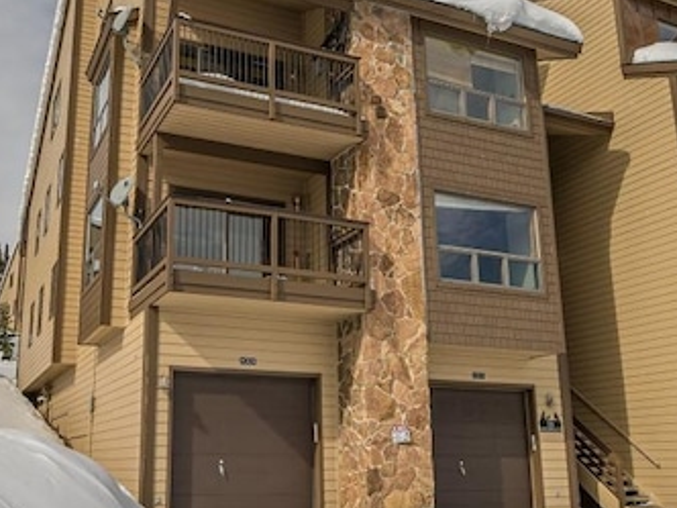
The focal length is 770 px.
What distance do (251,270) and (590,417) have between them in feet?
31.4

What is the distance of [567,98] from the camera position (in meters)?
19.6

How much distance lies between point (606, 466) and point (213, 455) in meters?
8.74

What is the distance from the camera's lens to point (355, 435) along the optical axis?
12501mm

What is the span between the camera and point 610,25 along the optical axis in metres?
18.8

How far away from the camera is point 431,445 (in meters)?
12.8

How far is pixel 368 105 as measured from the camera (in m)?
13.8

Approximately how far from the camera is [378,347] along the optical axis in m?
12.7

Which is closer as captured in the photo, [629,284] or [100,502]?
[100,502]

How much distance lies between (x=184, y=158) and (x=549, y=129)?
8.44 m

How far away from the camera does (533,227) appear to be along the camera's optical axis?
15.1 m

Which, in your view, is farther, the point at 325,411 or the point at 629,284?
the point at 629,284

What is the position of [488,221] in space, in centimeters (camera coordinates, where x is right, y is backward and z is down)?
(274, -1468, -60)

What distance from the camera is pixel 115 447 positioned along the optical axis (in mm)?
12399

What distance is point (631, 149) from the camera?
17825 mm

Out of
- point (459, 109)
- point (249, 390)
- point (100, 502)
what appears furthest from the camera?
point (459, 109)

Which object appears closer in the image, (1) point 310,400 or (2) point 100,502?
(2) point 100,502

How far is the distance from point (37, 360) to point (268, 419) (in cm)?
812

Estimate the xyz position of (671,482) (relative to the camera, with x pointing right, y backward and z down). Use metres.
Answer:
(6.46, -15.84, 4.47)

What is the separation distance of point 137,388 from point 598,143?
1227 cm

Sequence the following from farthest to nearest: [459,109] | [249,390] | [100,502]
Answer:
[459,109] > [249,390] > [100,502]

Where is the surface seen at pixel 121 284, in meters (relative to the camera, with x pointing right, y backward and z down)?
(-3.73, -12.92, 0.52)

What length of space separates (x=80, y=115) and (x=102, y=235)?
181 inches
